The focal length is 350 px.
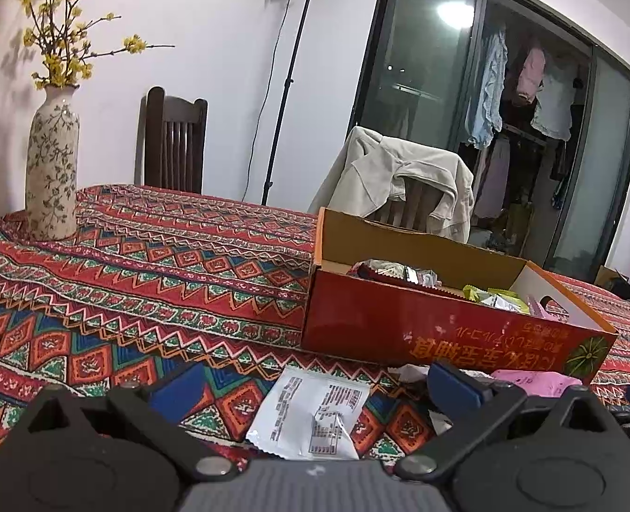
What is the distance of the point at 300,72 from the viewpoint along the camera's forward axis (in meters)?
1.683

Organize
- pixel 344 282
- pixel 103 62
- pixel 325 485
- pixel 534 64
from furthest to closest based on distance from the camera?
pixel 534 64, pixel 103 62, pixel 344 282, pixel 325 485

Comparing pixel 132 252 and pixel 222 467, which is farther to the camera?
pixel 132 252

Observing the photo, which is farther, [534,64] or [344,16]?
[534,64]

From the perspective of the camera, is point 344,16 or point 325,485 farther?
point 344,16

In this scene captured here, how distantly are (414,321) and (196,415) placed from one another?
0.546ft

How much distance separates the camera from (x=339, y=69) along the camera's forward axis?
5.705 ft

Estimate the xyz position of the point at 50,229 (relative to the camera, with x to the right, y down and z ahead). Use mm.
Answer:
(-322, -39, 338)

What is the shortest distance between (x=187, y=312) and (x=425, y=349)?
19.8 cm

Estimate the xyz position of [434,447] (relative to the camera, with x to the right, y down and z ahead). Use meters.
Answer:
(0.025, 0.040, 0.063)

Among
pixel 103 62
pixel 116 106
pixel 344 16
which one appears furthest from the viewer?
pixel 344 16

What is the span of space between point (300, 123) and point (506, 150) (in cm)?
240.0

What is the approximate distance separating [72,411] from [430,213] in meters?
1.293

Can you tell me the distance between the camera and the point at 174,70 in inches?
31.92

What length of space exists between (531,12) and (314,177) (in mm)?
2056

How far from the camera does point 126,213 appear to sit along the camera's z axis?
0.495 metres

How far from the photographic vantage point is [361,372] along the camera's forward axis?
254 mm

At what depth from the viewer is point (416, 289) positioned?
246 millimetres

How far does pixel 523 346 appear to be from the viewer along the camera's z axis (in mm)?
257

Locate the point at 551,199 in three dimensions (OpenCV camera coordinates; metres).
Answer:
(2.584, -0.655, 3.173)

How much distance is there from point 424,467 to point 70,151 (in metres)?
0.452

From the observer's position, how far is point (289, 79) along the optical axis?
1.655 meters

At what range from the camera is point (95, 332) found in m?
0.221
